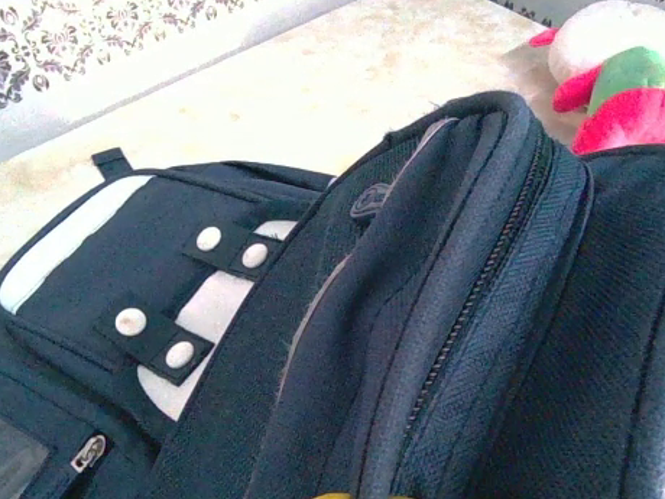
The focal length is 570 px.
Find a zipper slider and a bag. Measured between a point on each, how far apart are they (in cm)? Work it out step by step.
Zipper slider: at (91, 450), depth: about 26.4 cm
Bag: at (477, 324), depth: about 9.7 cm
Gap across the image: about 15.7 cm
Depth gap = 26.4 - 9.7 = 16.7 cm
Straight-line distance = sqrt(gap across the image^2 + depth gap^2) = sqrt(15.7^2 + 16.7^2) = 22.9 cm
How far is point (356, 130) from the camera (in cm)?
52.2
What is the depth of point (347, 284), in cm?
12.5
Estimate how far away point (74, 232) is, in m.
0.344
